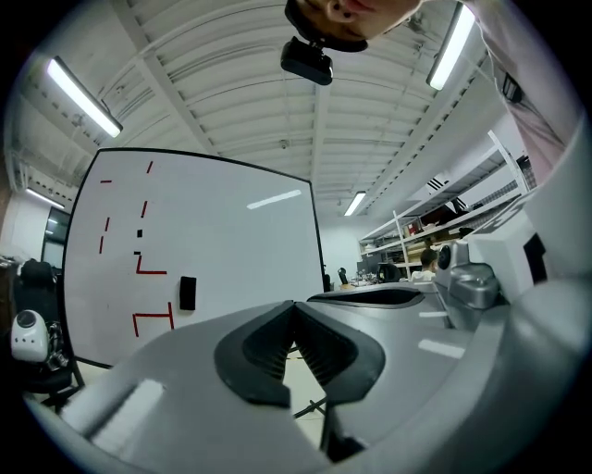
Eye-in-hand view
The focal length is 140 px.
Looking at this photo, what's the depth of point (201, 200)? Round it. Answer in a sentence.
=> From the lens, point (201, 200) is about 49 cm away.
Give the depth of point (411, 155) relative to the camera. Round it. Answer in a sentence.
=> The camera sees point (411, 155) at a depth of 185 cm.
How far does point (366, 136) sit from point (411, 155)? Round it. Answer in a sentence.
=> From point (411, 155) to point (366, 136) it is 96 cm.
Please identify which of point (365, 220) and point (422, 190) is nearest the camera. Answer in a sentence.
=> The nearer to the camera, of point (365, 220) and point (422, 190), is point (422, 190).
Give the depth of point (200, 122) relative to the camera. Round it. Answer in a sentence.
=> In camera coordinates, point (200, 122) has a depth of 126 cm.
